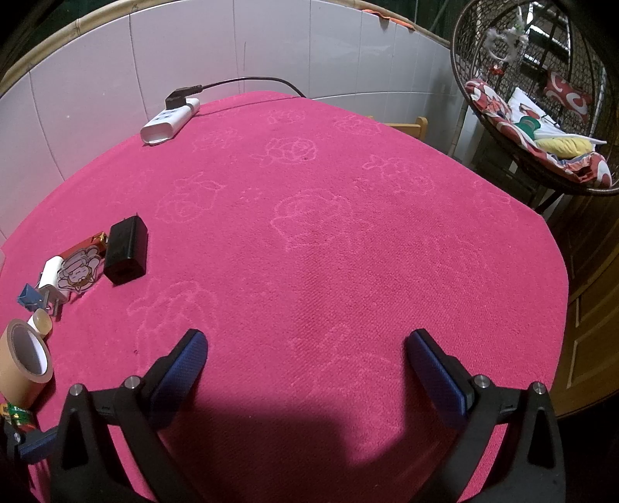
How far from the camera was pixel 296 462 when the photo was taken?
7.7 centimetres

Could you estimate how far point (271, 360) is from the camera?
107 mm

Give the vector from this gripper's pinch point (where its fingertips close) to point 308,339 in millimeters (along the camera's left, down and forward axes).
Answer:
(0, 2, -16)

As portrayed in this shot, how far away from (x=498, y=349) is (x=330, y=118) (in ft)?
1.007

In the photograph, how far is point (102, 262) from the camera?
0.138 m

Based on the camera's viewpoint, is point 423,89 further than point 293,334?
Yes

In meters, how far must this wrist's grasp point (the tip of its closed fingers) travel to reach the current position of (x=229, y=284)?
0.051

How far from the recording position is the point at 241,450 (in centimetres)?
7.9

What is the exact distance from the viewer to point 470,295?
0.404ft

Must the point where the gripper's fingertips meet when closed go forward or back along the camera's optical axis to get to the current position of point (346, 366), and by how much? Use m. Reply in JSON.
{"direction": "back", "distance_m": 0.025}

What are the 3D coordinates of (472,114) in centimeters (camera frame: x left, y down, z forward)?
(-119.4, -106.4, 115.5)

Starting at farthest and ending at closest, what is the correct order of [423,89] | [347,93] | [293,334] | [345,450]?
[423,89], [347,93], [293,334], [345,450]

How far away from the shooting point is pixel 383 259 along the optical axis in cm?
14.1

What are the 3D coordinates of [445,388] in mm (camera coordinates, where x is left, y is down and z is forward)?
(-53, 48, 69)

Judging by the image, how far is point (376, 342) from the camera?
11.1 cm

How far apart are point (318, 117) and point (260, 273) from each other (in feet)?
0.814

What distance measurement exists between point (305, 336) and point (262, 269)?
4.7 centimetres

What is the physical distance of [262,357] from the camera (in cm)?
10.7

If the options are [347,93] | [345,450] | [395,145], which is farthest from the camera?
[347,93]

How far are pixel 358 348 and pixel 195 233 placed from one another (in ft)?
0.423

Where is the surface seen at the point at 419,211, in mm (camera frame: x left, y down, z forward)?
(-86, -39, 166)

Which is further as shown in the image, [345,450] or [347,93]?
[347,93]

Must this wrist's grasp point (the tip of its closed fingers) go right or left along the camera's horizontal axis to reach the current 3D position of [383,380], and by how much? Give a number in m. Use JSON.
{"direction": "right", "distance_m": 0.035}

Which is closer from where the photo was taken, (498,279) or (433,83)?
(498,279)

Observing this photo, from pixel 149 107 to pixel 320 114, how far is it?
304 mm

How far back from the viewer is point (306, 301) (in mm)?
125

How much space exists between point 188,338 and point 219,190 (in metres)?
0.130
